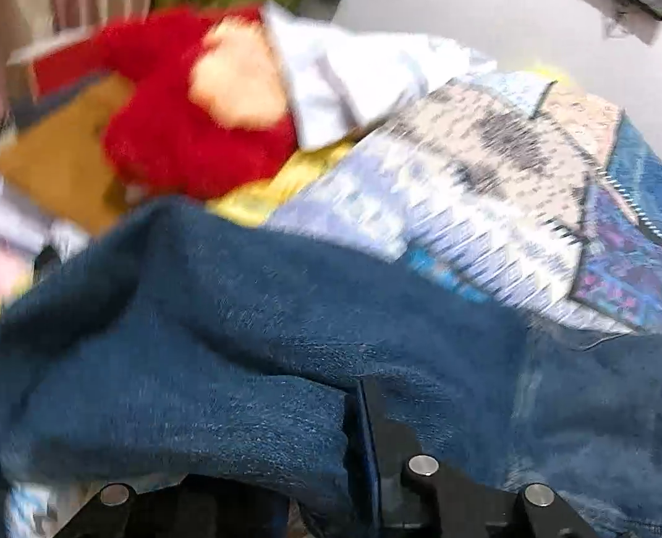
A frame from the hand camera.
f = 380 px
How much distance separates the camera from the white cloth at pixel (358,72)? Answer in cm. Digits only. 44.4
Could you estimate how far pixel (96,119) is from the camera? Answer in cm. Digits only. 39.3
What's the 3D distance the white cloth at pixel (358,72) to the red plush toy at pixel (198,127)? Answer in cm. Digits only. 23.8
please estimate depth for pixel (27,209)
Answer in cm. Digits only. 35.0
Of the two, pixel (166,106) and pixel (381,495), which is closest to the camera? pixel (381,495)
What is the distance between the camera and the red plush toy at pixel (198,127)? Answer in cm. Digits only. 31.3
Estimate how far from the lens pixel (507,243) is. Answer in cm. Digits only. 30.2
